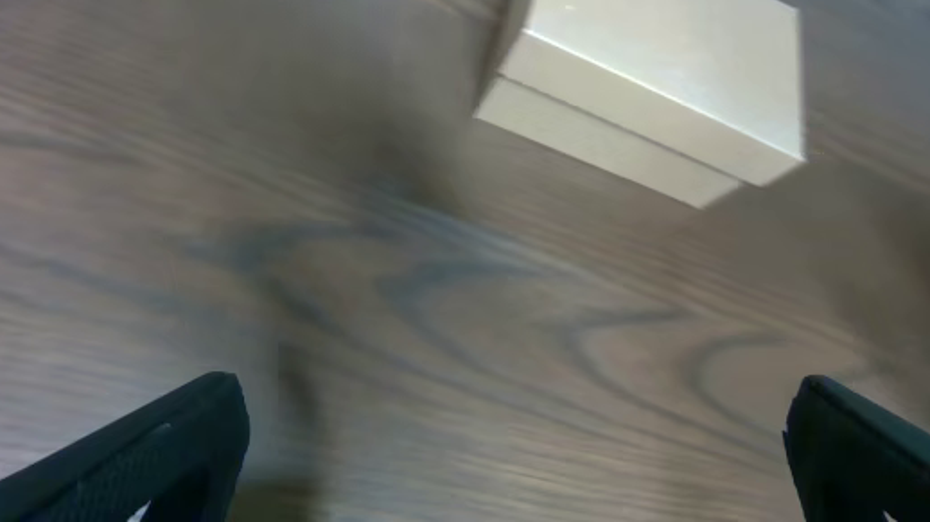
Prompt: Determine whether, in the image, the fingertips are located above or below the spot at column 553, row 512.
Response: In the image, the fingertips are above the spot at column 553, row 512.

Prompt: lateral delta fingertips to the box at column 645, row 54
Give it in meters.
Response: Just about 0.079 m to the right.

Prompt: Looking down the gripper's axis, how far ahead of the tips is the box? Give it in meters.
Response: The box: 0.277 m.

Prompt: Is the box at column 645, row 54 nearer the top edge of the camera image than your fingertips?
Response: Yes.

